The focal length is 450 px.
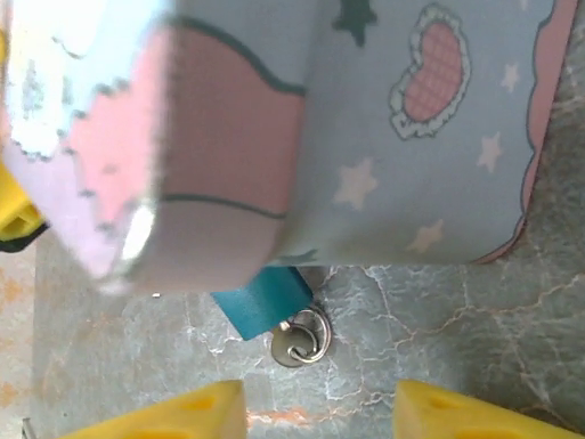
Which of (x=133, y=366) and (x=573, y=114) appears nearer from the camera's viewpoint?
(x=573, y=114)

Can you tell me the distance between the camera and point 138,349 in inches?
10.30

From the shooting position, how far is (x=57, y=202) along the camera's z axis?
7.2 cm

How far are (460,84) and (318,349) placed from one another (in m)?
0.091

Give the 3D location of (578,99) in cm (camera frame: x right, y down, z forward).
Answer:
(5.2, -2.2, 7.8)

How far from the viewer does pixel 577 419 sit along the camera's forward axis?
7.5 centimetres

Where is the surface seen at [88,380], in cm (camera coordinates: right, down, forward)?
(-15.9, 12.5, 35.1)

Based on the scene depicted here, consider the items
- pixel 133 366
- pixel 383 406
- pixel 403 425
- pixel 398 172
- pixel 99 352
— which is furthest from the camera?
pixel 99 352

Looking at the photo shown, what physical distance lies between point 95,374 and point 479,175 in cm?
34.1

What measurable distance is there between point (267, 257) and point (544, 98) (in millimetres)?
61

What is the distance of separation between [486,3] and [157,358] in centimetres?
22.4

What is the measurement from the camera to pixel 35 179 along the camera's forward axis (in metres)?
0.088

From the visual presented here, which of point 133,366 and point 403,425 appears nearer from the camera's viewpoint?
point 403,425

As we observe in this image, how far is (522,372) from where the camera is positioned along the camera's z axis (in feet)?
0.274

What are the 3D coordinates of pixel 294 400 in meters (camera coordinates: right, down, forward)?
(0.001, 0.058, 0.141)

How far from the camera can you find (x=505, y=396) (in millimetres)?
86

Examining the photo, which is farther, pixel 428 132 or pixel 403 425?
pixel 403 425

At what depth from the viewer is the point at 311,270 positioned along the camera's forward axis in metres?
0.138

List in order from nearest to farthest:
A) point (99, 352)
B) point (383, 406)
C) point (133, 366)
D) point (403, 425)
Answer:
point (403, 425), point (383, 406), point (133, 366), point (99, 352)

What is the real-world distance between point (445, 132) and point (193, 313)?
0.164 meters

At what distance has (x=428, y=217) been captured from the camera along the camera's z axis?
69 millimetres

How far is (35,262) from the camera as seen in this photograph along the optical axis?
0.591m

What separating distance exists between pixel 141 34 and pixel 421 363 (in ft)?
0.297
